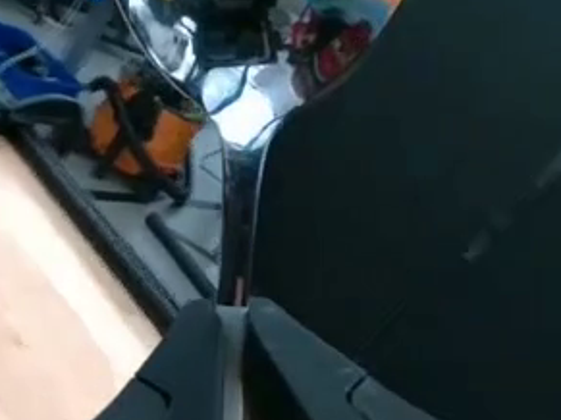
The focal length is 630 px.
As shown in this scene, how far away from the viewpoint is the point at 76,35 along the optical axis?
2.975m

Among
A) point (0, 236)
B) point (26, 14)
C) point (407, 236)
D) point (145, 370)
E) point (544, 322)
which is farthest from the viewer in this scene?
point (26, 14)

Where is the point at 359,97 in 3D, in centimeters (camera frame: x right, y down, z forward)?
(28.5, -42.8, 247.6)

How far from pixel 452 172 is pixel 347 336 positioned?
2.117ft

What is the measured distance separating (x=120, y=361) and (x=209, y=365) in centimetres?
34.2

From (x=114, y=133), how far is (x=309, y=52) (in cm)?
259.5

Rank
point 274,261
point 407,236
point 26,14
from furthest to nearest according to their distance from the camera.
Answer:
point 26,14 → point 274,261 → point 407,236

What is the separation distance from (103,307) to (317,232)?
2.036 meters

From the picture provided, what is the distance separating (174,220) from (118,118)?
595 millimetres

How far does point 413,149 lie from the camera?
7.353 ft

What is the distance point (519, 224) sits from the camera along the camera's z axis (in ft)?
6.376

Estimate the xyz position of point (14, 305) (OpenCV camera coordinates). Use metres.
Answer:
(-0.166, 0.060, 0.367)

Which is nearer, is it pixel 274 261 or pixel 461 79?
pixel 461 79

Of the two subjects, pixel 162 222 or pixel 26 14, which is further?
pixel 26 14

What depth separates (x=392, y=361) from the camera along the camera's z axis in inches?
82.70

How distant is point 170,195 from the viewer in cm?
293.6

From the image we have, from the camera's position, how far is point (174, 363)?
0.254ft

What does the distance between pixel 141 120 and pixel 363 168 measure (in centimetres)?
94.9

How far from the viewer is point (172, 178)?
114.34 inches

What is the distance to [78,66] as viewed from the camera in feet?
9.841

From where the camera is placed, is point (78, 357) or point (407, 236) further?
point (407, 236)

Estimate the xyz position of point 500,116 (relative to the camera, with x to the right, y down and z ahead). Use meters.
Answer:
(0.653, -0.285, 2.064)

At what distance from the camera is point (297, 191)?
257.8 cm
